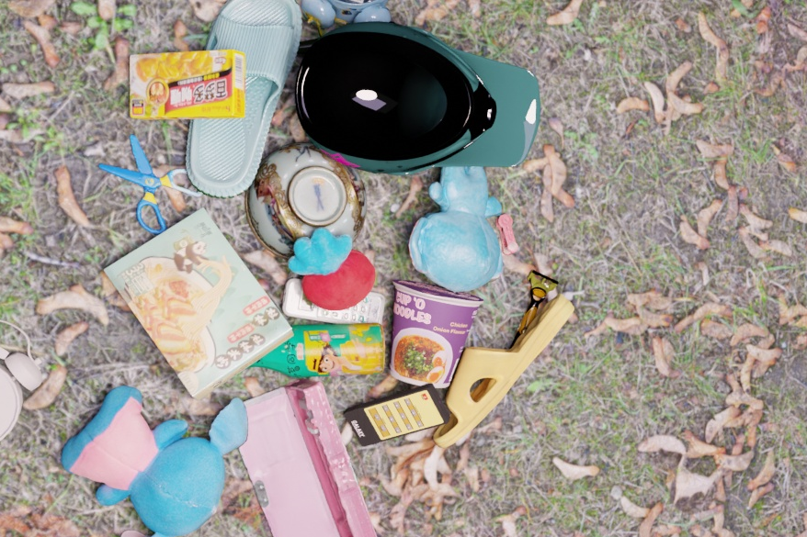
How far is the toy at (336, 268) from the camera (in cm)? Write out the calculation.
Endpoints: (300, 237), (356, 305)
Actual size ≈ 11.0 cm
Apparent size = √((356 - 300)² + (305 - 237)²) = 88 px
Focal length ≈ 840 px
Distance = focal length × actual size / apparent size = 840 × 11.0 / 88 = 105.0 cm
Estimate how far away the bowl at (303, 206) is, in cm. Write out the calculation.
Endpoints: (244, 201), (364, 201)
Actual size ≈ 15.1 cm
Apparent size = 364 - 244 = 120 px
Distance = focal length × actual size / apparent size = 840 × 15.1 / 120 = 105.7 cm
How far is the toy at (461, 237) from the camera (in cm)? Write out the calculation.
Endpoints: (457, 166), (457, 292)
Actual size ≈ 16.5 cm
Apparent size = 292 - 166 = 126 px
Distance = focal length × actual size / apparent size = 840 × 16.5 / 126 = 110.0 cm
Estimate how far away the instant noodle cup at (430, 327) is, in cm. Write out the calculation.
Endpoints: (436, 285), (436, 387)
Actual size ≈ 13.4 cm
Apparent size = 387 - 285 = 102 px
Distance = focal length × actual size / apparent size = 840 × 13.4 / 102 = 110.4 cm
